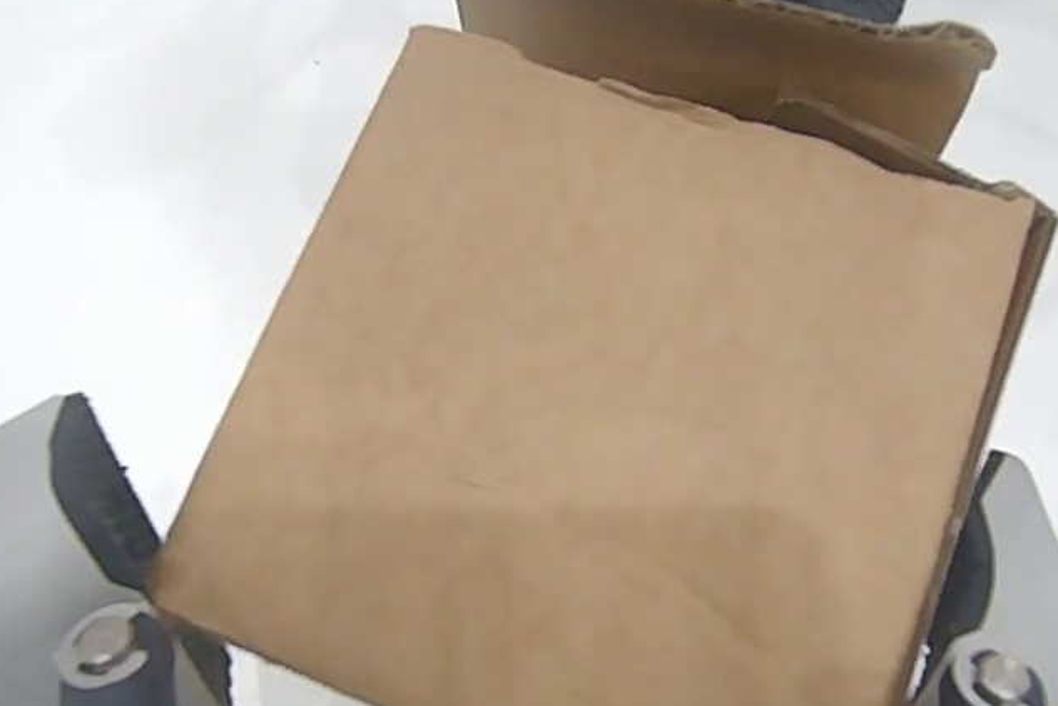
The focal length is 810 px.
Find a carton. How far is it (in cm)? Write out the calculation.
Pixel: (620, 424)
Opposite edges: (315, 230), (970, 490)
Span in the image = √((970 - 315)² + (490 - 230)²) = 705 px
Physical span ≈ 8.7 cm
Depth = focal length × physical span / span in the image = 810 × 8.7 / 705 = 10.0 cm
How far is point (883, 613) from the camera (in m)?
0.090
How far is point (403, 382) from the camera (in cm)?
9.5
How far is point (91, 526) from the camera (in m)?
0.093
